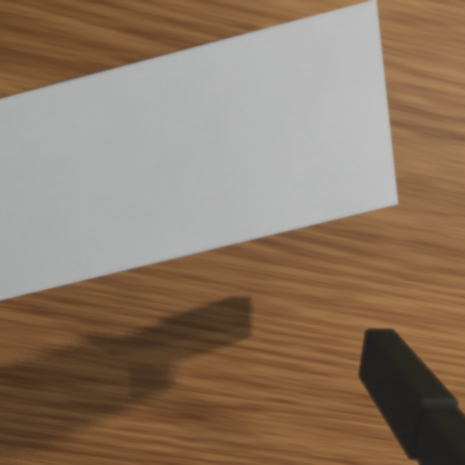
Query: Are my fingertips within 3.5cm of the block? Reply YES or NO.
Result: NO
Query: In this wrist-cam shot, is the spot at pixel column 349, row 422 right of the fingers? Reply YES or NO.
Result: YES
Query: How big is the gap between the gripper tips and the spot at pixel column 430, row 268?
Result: Roughly 10cm.
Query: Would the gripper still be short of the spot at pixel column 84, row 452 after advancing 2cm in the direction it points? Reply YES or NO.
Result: YES
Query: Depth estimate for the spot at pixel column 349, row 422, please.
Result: Looks like 15cm.
